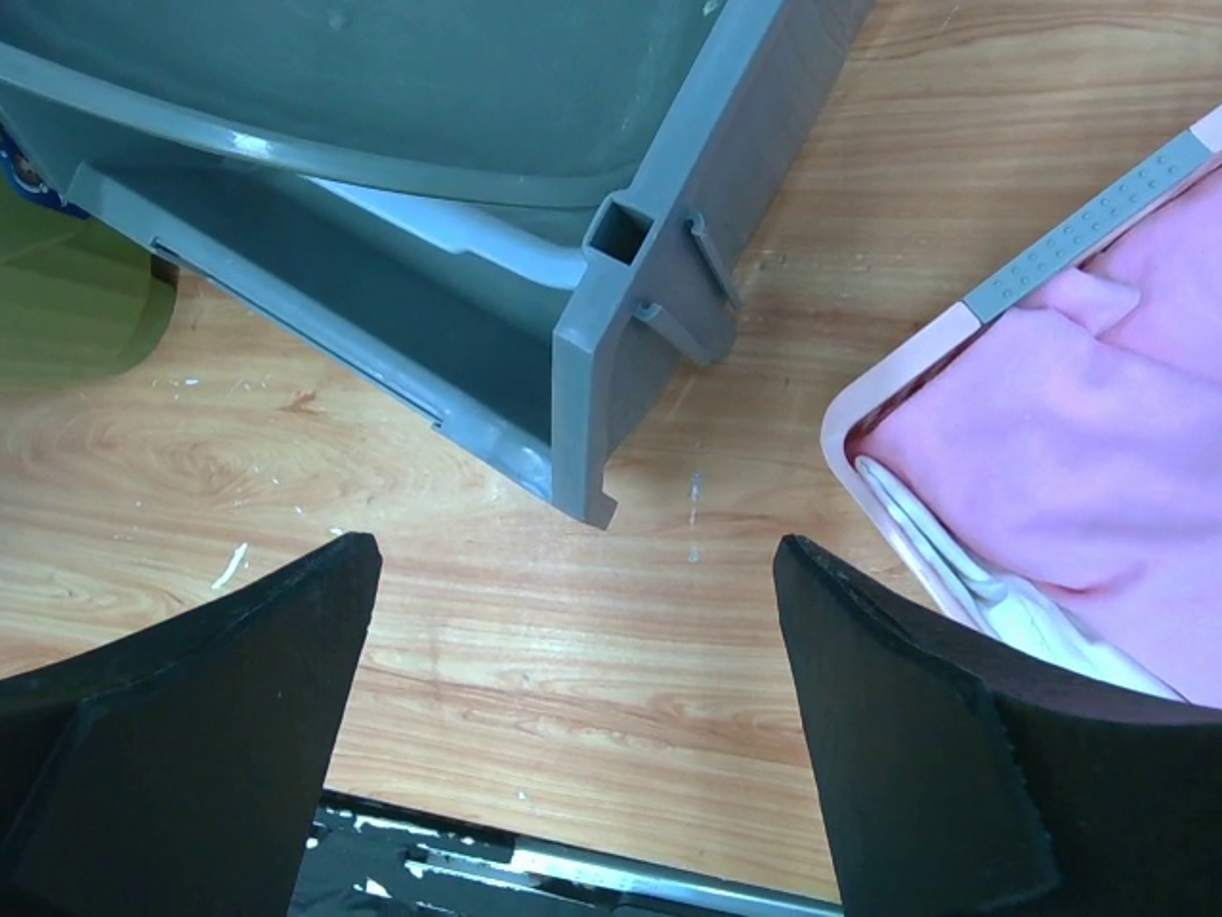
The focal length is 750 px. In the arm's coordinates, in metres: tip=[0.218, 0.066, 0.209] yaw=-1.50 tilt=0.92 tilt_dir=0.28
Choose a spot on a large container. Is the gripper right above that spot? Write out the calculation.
Large container: at (621, 138)
Going straight down, the gripper lands at: (703, 509)
Error right in the image: about -0.018 m
Error up in the image: about 0.135 m
Image right, in the arm's axes = (cos(yaw), sin(yaw)) = (cos(-1.50), sin(-1.50)) = (0.071, -0.997)
Image up, in the arm's axes = (-sin(yaw), cos(yaw)) = (0.997, 0.071)
Move = error right * image right + error up * image up = -0.018 * (0.071, -0.997) + 0.135 * (0.997, 0.071) = (0.133, 0.028) m
Target = tip + move = (0.218, 0.066) + (0.133, 0.028) = (0.351, 0.094) m
Distance to move = sqrt(0.133^2 + 0.028^2) = 0.136 m
Lined up (within 0.02 m)? 0.136 >= 0.02, so no
